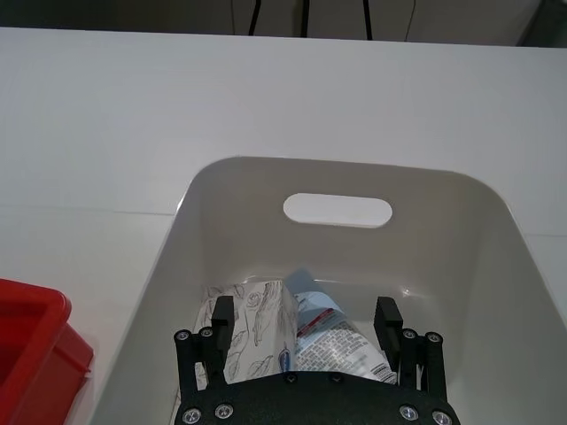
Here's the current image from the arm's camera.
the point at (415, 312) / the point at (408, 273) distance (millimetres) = 36
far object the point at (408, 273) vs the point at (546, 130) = point at (546, 130)
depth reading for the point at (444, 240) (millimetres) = 291
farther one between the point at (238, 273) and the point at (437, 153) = point at (437, 153)
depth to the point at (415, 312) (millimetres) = 312
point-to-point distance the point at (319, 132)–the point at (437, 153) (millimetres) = 169
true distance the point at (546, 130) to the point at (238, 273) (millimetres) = 499
